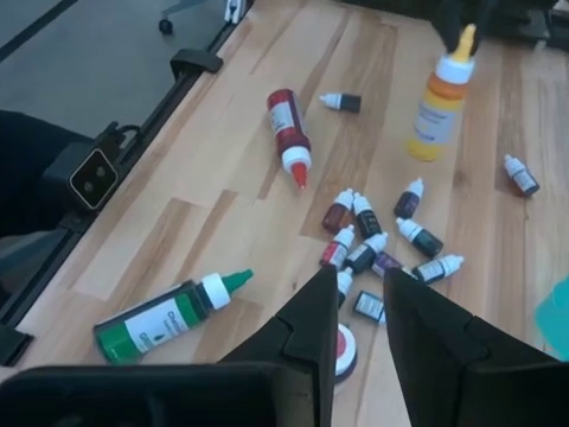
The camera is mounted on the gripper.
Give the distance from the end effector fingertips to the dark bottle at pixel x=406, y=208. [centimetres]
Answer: 26.7 centimetres
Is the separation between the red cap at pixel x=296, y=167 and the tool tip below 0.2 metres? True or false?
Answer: False
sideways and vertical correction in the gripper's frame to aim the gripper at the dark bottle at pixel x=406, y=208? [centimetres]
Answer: 6.7 centimetres right, 6.6 centimetres down
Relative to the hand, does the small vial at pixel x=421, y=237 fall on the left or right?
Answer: Right
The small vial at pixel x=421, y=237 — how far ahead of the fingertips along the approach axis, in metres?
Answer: 0.223 metres
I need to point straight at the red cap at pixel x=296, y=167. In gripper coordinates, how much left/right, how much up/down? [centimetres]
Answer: 3.7 centimetres left, 3.2 centimetres down
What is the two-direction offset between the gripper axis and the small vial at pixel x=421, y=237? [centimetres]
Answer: 7.7 centimetres right, 8.5 centimetres down
